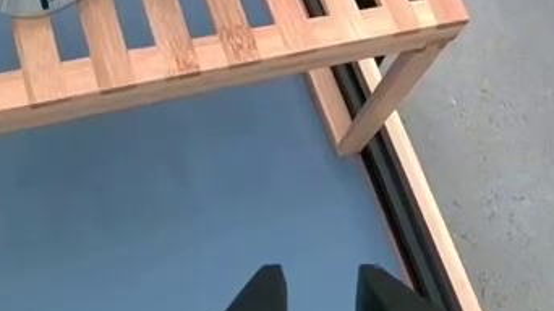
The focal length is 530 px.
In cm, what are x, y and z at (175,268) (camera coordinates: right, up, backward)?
(-6.9, -7.7, -35.2)

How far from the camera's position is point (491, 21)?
5.426 feet

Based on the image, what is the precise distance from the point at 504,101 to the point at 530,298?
575mm

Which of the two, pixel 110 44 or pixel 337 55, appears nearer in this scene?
pixel 110 44

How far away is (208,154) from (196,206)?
0.042 metres

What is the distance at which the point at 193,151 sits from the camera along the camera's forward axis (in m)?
0.392

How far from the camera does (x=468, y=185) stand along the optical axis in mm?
1390

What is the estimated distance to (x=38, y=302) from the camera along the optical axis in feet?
1.063

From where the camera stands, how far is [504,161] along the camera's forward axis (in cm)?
144.3

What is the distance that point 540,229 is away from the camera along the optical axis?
53.94 inches

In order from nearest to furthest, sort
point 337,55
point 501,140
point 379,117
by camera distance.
point 337,55, point 379,117, point 501,140

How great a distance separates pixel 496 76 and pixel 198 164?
139.2 cm

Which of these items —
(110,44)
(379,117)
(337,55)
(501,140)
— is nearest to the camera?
(110,44)

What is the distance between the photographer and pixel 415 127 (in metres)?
1.439

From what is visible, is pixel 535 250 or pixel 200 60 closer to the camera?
pixel 200 60

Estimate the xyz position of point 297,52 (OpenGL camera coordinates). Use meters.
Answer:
(0.009, 0.045, -0.237)

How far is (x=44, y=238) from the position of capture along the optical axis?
1.125 feet

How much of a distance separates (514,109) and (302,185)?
4.336 feet

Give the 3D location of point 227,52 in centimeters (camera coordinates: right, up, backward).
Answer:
(-2.1, 4.4, -23.0)

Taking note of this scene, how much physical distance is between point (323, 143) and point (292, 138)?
0.081 feet

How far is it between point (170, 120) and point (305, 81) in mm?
115

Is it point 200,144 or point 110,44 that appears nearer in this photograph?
point 110,44

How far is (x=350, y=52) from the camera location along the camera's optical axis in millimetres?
252
